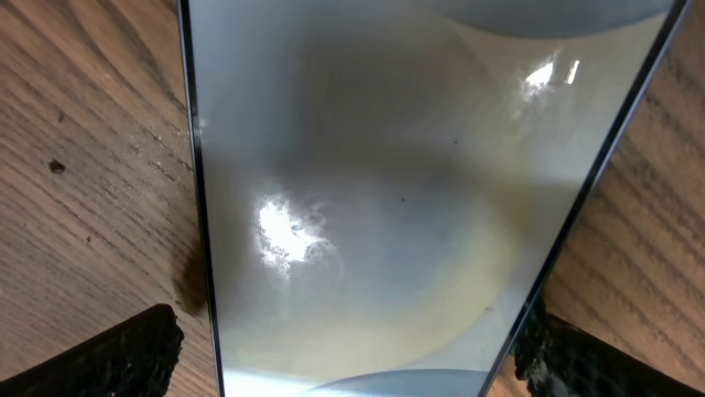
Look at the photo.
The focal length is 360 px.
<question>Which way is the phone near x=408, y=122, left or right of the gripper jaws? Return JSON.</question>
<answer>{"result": "right"}</answer>
